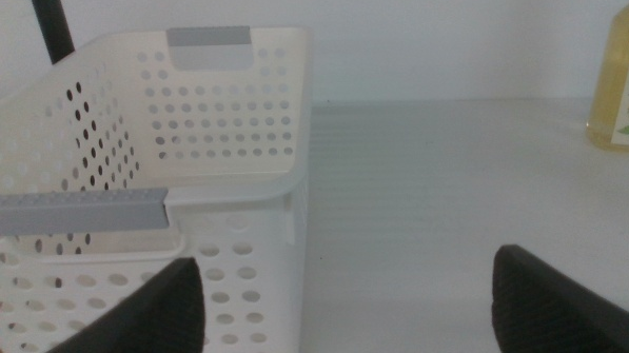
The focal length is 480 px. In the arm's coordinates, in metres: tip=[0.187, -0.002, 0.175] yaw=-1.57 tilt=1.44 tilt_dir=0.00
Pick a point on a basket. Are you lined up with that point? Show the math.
Basket: pixel (155, 136)
Spot straight below the gripper: below the picture
Offset right in the picture ≈ -0.186 m
Offset up in the picture ≈ 0.337 m
Picture right, in the arm's axes = (cos(yaw), sin(yaw)) = (cos(-1.57), sin(-1.57)) = (0.001, -1.000)
Picture up, in the arm's axes = (-sin(yaw), cos(yaw)) = (1.000, 0.001)
Move = offset right × picture right + offset up × picture up = -0.186 × (0.001, -1.000) + 0.337 × (1.000, 0.001) = (0.337, 0.186) m
New position = tip + move = (0.187, -0.002) + (0.337, 0.186) = (0.524, 0.184) m
Distance to move = √(0.337² + 0.186²) = 0.385 m
Lined up (within 0.02 m)? 0.385 ≥ 0.02, so no
